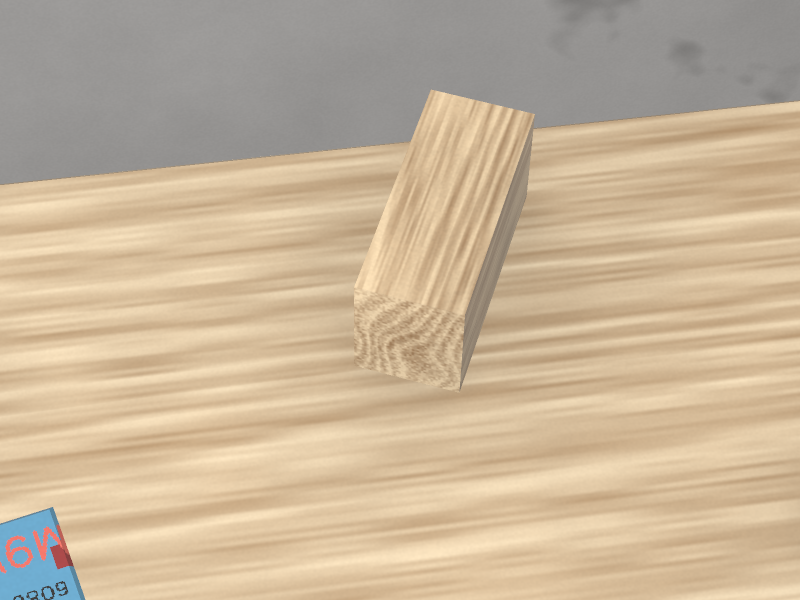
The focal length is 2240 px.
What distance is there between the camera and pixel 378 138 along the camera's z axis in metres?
0.598

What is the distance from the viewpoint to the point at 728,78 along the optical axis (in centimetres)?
60.1

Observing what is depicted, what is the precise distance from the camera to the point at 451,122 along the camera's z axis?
0.487 metres

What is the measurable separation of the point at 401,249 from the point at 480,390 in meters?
0.037

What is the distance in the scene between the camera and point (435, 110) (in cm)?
48.9

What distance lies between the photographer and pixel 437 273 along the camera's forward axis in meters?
0.462

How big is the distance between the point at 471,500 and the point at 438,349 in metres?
0.032

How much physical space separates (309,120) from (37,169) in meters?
0.073

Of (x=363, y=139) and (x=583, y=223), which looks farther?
(x=363, y=139)

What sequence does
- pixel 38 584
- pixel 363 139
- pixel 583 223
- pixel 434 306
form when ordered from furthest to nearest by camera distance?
pixel 363 139
pixel 583 223
pixel 434 306
pixel 38 584

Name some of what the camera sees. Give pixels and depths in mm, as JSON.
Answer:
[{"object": "block", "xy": [442, 241], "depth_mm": 467}]

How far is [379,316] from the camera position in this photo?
46.6 cm

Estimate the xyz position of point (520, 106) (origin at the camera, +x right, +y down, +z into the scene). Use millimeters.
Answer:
(32, -52, 597)

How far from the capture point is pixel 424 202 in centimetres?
47.3

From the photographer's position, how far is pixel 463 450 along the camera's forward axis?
18.53 inches

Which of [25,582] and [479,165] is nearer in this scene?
[25,582]

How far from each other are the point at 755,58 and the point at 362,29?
0.109 metres

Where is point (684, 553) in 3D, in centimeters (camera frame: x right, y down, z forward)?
(5.8, 5.2, 45.7)
